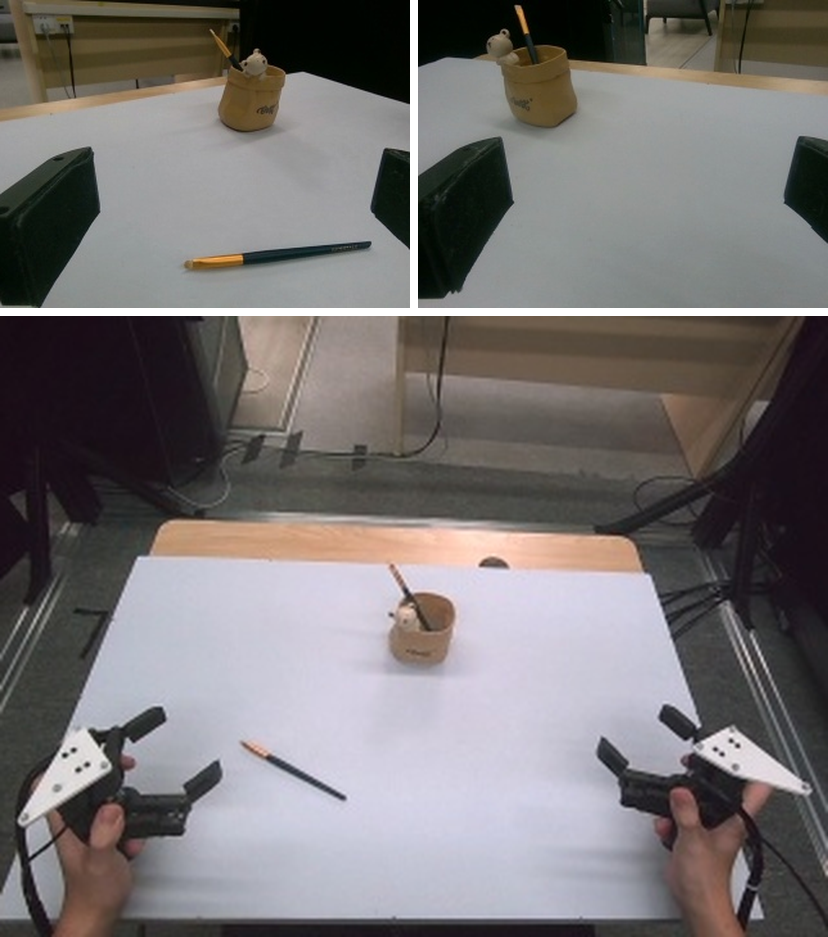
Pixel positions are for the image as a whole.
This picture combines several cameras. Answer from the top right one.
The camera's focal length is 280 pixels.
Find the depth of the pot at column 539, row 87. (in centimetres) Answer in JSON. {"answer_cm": 30.6}
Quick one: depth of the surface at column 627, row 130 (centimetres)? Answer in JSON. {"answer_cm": 31.7}
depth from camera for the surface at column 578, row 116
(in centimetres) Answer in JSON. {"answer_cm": 35.6}
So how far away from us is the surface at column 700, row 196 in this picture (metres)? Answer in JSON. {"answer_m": 0.221}
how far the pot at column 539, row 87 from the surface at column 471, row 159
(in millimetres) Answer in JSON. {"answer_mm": 250}
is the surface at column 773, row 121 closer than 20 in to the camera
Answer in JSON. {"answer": true}
